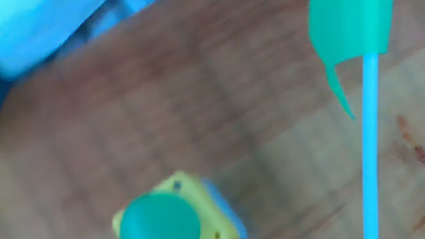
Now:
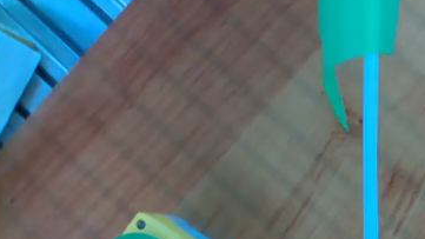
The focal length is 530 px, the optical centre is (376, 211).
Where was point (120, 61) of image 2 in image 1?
[201, 12]
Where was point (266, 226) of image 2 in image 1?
[292, 220]
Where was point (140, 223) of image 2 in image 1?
[177, 183]
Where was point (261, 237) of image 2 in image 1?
[284, 229]
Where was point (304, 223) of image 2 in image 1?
[329, 229]
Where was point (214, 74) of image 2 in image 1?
[289, 56]
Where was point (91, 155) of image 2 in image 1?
[143, 95]
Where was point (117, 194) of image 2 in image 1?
[157, 141]
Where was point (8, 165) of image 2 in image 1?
[58, 76]
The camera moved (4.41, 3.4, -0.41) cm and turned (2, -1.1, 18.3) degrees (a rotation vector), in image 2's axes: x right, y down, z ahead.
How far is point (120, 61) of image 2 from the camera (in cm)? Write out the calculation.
In image 1: (201, 12)
Lens distortion: small
With the camera's turn undone = (201, 12) rotated by (-2, 1.1, -18.3) degrees = (164, 96)
Disparity in x = 164 - 120 = 44 px
Pixels from centre = 164 - 376 = -212 px
Depth = (focal length * move right - pixels from centre * move ahead) / disparity = (530 * 4.41 - (-212) * (-0.41)) / 44 = (2337.3 - 86.92) / 44 = 2250.38 / 44 = 51.1 cm
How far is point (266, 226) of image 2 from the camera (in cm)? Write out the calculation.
In image 1: (292, 220)
Lens distortion: small
With the camera's turn undone = (292, 220) rotated by (-2, 1.1, -18.3) degrees = (312, 262)
Disparity in x = 312 - 266 = 46 px
Pixels from centre = 312 - 376 = -64 px
Depth = (focal length * move right - pixels from centre * move ahead) / disparity = (530 * 4.41 - (-64) * (-0.41)) / 46 = (2337.3 - 26.24) / 46 = 2311.06 / 46 = 50.2 cm
